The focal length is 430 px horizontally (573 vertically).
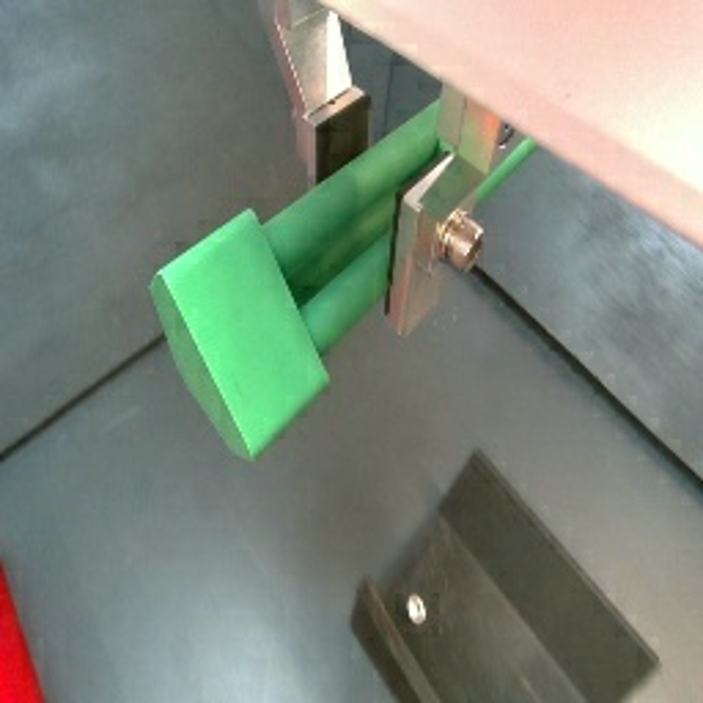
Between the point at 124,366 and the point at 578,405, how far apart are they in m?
0.342

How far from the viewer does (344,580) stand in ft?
0.863

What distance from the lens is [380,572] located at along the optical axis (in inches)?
10.45

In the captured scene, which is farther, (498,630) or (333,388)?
(333,388)

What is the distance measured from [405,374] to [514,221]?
135 mm

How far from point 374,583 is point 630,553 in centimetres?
16.8

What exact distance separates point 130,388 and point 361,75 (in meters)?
0.284

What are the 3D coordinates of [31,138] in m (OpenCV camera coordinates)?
(-0.201, -0.104, 0.274)

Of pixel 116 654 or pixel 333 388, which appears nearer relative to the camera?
pixel 116 654

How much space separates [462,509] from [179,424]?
197mm

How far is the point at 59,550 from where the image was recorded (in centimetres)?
26.3

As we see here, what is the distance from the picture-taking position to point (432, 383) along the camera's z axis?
32.7cm

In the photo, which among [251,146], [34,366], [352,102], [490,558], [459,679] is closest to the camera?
[352,102]

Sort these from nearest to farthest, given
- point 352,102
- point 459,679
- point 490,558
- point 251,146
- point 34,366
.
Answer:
1. point 352,102
2. point 459,679
3. point 490,558
4. point 34,366
5. point 251,146

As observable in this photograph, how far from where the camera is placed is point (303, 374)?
0.395 feet

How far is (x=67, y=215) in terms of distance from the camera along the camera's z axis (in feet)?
0.944

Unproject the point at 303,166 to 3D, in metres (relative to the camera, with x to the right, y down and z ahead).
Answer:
(-0.035, -0.123, 0.373)

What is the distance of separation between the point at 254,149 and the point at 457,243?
27.1 centimetres

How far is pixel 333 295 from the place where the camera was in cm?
13.4

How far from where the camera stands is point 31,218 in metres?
0.278

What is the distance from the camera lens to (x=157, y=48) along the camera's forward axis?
306 mm

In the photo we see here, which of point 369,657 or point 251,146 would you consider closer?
point 369,657

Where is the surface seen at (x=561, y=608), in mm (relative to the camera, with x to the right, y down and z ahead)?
(122, 107, 238)
